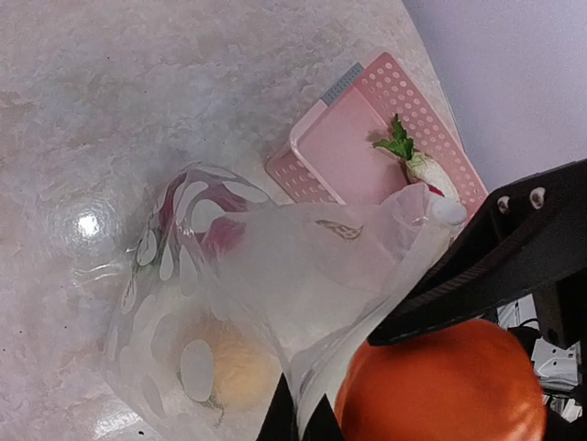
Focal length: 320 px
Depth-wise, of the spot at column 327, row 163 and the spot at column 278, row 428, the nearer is the spot at column 278, row 428.
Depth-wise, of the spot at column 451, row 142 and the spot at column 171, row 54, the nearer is the spot at column 171, row 54.
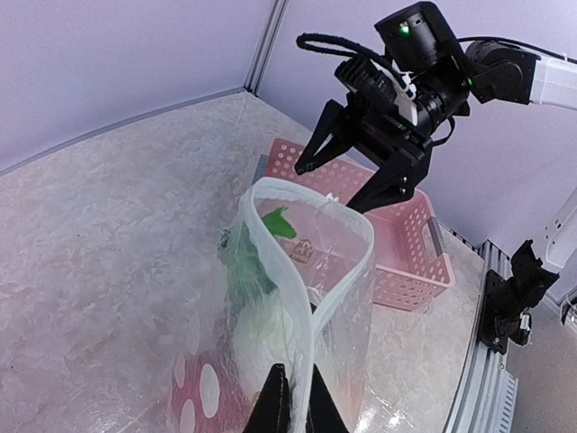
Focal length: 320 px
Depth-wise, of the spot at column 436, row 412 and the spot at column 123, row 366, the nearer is the spot at column 123, row 366.
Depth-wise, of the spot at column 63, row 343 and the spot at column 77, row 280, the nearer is the spot at column 63, row 343.
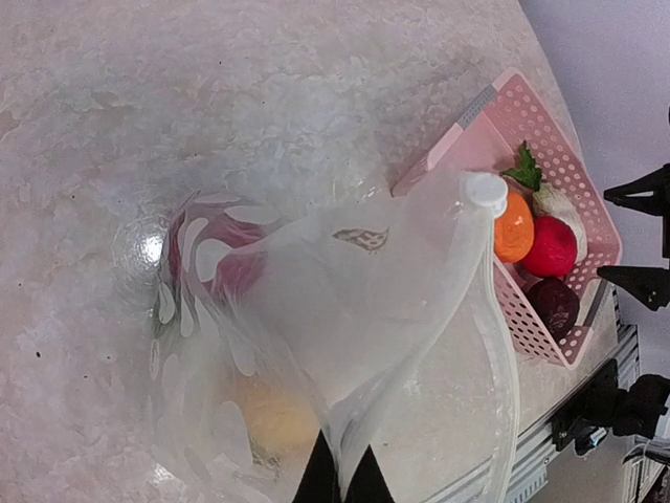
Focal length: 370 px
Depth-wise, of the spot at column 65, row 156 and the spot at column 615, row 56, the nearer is the spot at column 65, row 156.
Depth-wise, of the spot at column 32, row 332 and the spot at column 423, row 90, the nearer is the spot at column 32, row 332.
